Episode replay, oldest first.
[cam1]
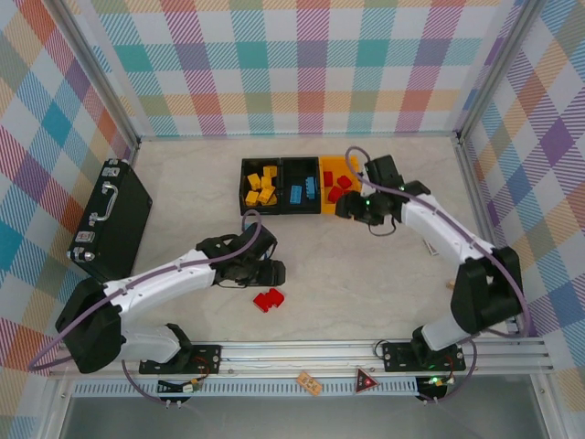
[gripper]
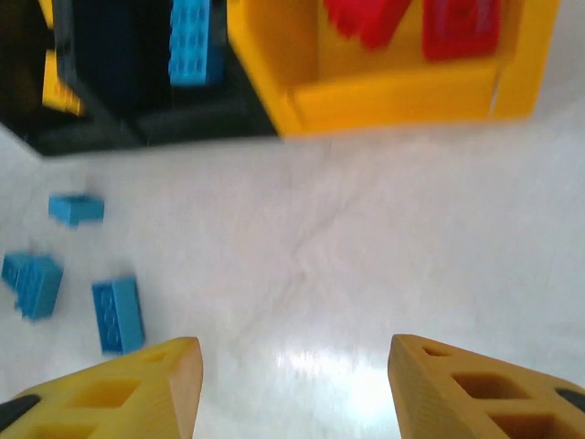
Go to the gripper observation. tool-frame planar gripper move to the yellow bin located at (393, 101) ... 0.05 m to the right / 0.05 m up
